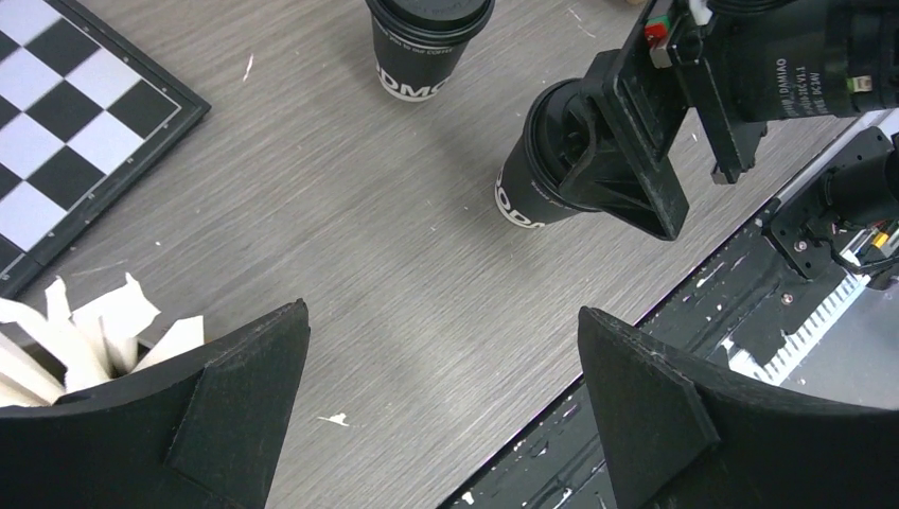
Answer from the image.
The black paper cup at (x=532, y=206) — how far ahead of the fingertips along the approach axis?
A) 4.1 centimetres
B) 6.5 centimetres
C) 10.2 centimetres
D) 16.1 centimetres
D) 16.1 centimetres
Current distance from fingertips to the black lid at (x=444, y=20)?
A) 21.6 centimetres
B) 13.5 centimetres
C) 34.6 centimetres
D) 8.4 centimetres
A) 21.6 centimetres
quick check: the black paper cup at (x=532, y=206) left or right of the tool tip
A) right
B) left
A) right
